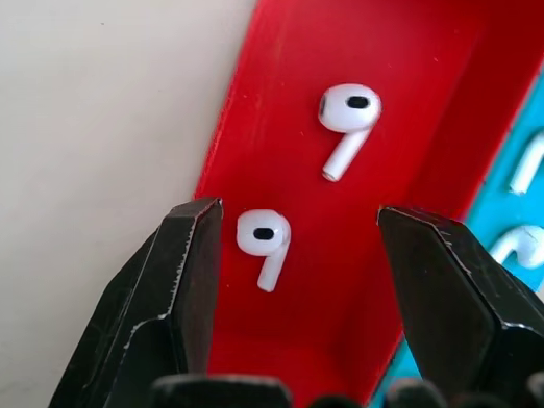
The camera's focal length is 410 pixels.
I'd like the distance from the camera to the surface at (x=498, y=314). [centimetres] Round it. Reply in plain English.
The surface at (x=498, y=314) has a depth from the camera of 6 centimetres.
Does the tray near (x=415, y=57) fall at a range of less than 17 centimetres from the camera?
yes
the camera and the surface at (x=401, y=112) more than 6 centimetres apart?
yes
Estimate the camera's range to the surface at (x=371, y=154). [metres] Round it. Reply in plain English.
Seen from the camera, the surface at (x=371, y=154) lies at a depth of 0.14 metres.
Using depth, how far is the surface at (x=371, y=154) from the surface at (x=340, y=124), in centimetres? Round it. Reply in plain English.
Taking depth into account, the surface at (x=371, y=154) and the surface at (x=340, y=124) are 2 centimetres apart.
